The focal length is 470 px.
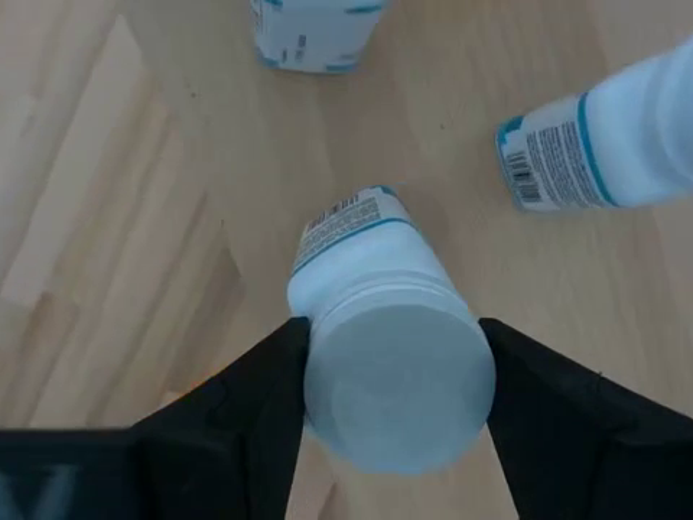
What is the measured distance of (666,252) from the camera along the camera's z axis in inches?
7.72

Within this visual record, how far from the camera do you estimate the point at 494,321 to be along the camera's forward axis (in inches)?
4.08

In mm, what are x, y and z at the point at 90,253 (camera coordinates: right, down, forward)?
(-164, -4, 301)

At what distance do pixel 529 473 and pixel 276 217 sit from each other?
12.1cm

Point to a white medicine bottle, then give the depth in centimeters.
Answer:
(389,363), 8.7 centimeters

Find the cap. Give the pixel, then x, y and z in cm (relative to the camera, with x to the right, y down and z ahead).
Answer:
(312,367), at (-0.6, 2.1, 8.9)

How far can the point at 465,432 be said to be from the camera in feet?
0.297

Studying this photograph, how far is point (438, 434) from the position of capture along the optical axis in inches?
3.57

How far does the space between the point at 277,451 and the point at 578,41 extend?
19.0 centimetres

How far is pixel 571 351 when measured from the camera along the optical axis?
194mm

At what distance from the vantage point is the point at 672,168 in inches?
4.40

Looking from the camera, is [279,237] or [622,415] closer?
[622,415]

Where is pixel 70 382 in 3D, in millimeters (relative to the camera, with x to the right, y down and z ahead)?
(-181, 80, 306)

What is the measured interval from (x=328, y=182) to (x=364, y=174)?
0.55 inches

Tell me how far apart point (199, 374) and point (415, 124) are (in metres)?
0.228

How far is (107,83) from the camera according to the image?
0.295 m

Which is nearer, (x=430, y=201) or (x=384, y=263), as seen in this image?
(x=384, y=263)

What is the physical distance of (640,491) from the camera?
54 millimetres
